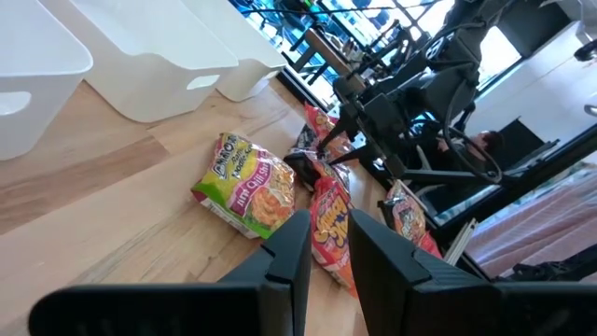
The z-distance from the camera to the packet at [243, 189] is 29.1 cm.
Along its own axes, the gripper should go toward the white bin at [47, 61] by 18.1 cm to the left and 5.6 cm up.
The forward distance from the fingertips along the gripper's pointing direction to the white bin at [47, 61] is 11.6 cm.
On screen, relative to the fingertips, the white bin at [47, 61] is higher.
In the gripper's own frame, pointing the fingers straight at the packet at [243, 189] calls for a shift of 6.6 cm to the left and 6.1 cm down.
